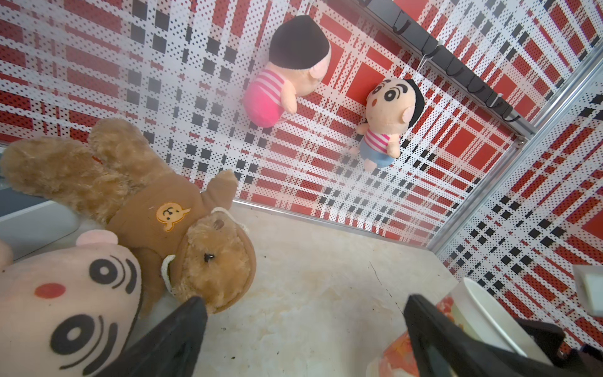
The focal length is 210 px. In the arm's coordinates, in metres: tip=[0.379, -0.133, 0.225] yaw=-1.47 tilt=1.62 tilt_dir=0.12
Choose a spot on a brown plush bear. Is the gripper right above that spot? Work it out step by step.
Brown plush bear: at (176, 226)
Where the gripper would land: below the image
Offset right in the image: about -0.123 m
Offset up in the image: about 0.166 m
Image right, in the arm's axes = (cos(yaw), sin(yaw)) = (cos(-1.47), sin(-1.47)) = (0.101, -0.995)
Image up, in the arm's axes = (-sin(yaw), cos(yaw)) = (0.995, 0.101)
Move = offset right * image right + offset up * image up = -0.123 * (0.101, -0.995) + 0.166 * (0.995, 0.101) = (0.153, 0.139) m
New position = tip + move = (0.379, -0.133) + (0.153, 0.139) = (0.532, 0.006) m
Length of the move = sqrt(0.153^2 + 0.139^2) = 0.207 m
Lined up (within 0.02 m)? 0.207 >= 0.02, so no
